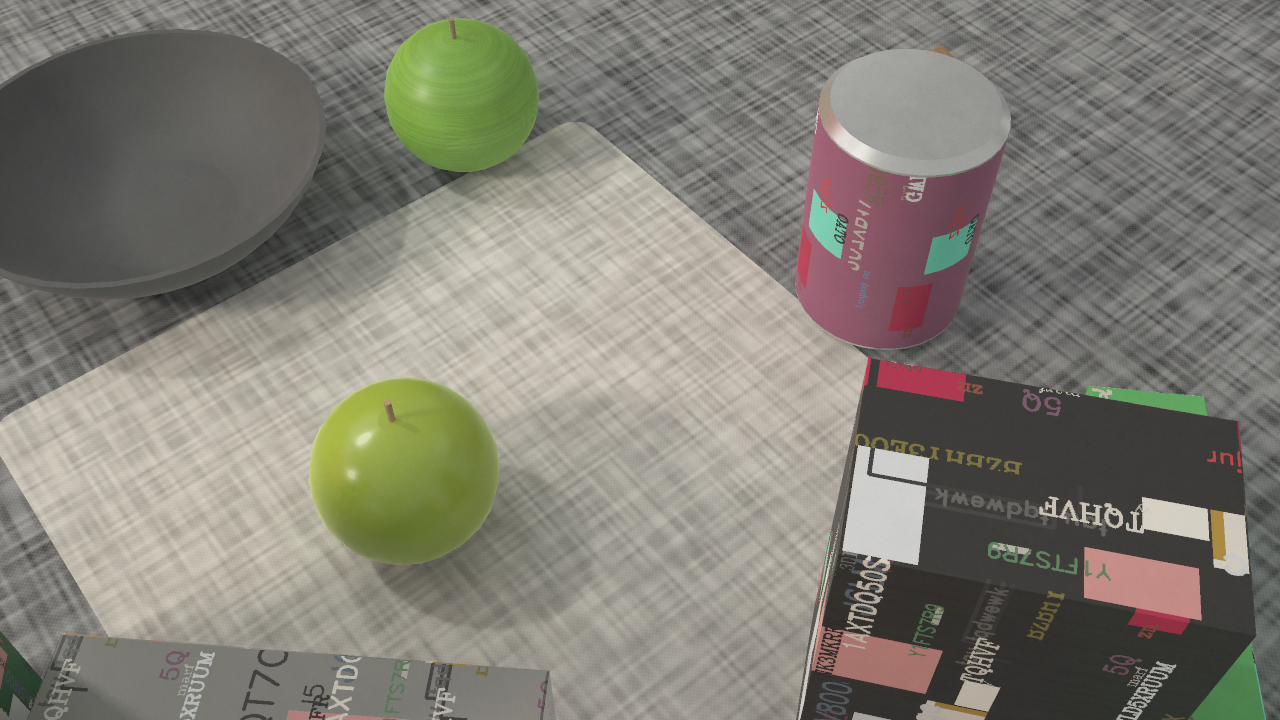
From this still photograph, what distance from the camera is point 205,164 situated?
62.4 centimetres

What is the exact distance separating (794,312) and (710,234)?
6.1 centimetres

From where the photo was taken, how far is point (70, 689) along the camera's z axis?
0.395 metres

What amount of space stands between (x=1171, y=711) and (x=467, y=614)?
0.247m

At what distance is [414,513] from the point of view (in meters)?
0.445

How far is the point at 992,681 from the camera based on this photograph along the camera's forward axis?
34.8 cm

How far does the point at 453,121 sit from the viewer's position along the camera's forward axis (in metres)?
0.578

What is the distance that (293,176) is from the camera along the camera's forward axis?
23.47 inches

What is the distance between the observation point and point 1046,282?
57.9 cm

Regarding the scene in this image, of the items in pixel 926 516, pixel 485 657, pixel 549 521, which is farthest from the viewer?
pixel 549 521

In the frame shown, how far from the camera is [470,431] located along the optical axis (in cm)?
46.0

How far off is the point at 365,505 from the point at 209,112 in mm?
283

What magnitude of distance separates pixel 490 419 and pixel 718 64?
25.8 centimetres

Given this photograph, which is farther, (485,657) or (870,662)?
(485,657)

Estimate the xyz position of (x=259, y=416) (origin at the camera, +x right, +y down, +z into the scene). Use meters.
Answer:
(-0.160, 0.024, 0.533)

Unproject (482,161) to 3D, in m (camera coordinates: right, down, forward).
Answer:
(-0.075, -0.094, 0.599)

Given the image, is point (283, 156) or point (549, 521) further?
point (283, 156)
